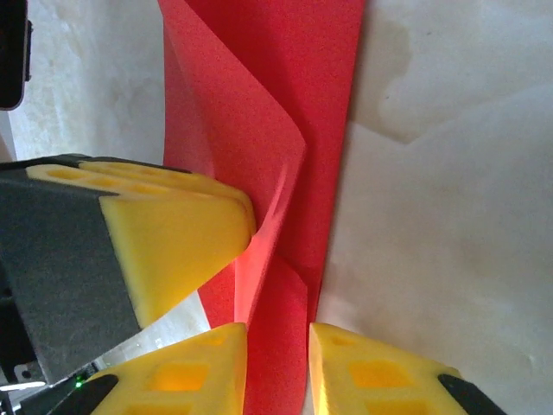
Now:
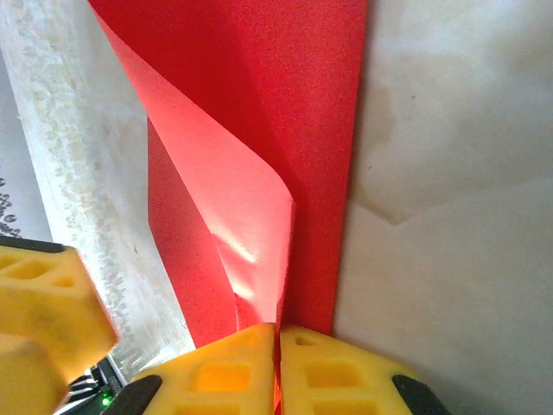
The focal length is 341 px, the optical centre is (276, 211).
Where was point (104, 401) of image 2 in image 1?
[79, 384]
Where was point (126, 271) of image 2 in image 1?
hidden
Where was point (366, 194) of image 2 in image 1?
[382, 122]
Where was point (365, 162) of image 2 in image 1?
[383, 94]
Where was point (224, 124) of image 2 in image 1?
[250, 72]
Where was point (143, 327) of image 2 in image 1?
hidden
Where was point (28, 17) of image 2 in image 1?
out of view
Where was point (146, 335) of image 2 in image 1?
hidden
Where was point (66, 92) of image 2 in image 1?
[69, 60]
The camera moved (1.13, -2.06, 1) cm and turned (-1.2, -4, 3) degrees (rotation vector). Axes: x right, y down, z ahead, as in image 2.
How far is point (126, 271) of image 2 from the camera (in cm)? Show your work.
Match in image 1: hidden, so can't triangulate
Estimated depth ≈ 22.6 cm
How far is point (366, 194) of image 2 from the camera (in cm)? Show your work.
Match in image 1: (382, 122)
Lens distortion: small
Corrected for the turn = (382, 122) rotated by (1.2, 4, -3) degrees = (404, 106)
Parallax in y = 106 - 194 = -88 px
Pixels from centre = 106 - 211 = -105 px
Depth = (focal length · move down - pixels from centre · move ahead) / parallax = (341 · (-2.06) - (-105) · 1) / (-88) = (-702.46 - (-105)) / (-88) = -597.46 / (-88) = 6.8 cm
